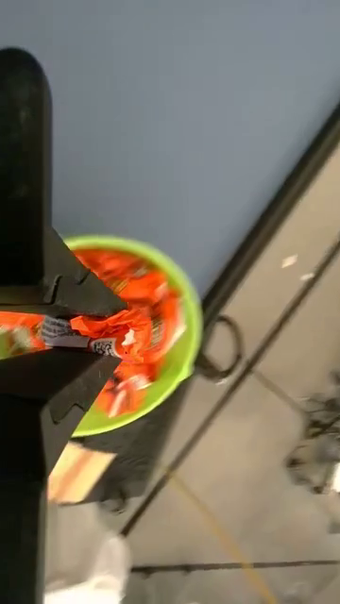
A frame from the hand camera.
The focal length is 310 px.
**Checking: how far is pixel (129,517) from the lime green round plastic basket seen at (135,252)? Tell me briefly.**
That's roughly 2152 millimetres.

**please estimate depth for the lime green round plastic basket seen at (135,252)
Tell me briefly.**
I'd say 187 millimetres.

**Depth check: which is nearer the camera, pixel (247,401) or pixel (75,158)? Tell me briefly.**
Pixel (75,158), it seems.

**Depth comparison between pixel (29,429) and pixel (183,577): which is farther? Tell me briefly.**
I think pixel (183,577).

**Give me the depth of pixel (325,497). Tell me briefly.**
Looks like 2837 millimetres.

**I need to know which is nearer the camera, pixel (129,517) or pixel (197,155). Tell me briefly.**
It looks like pixel (197,155) is nearer.

